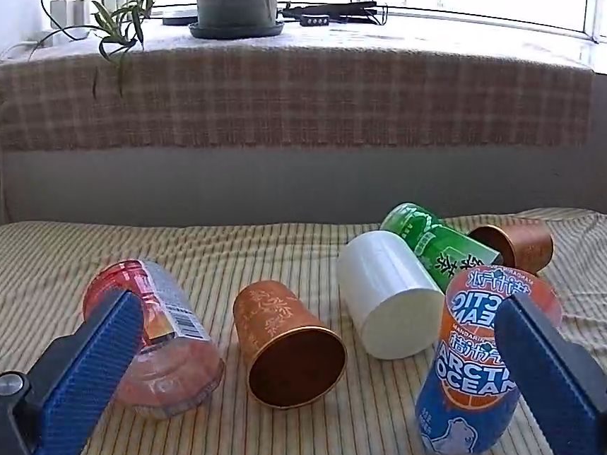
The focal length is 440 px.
Picture this frame reflected across its vertical center line. On which side of the matte brown paper cup near (291, 355), left or right, does the white cup near (393, 300) land? -> Left.
If every pixel's y is replaced by the image height minus y, which side of the matte brown paper cup near (291, 355) does the white cup near (393, 300) land on, left or right? -> Right.
